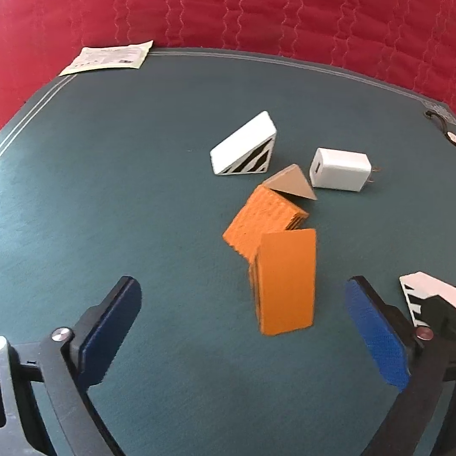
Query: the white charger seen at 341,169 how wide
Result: 3.2 centimeters
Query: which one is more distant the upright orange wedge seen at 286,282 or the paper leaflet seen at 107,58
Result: the paper leaflet
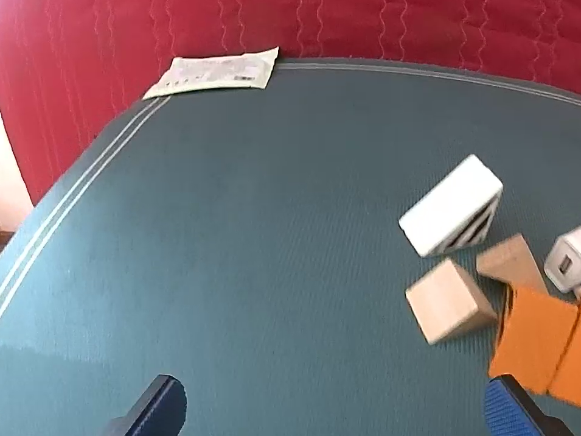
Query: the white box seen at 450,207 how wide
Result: 3.9 centimeters
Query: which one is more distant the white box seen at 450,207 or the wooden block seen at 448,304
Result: the white box
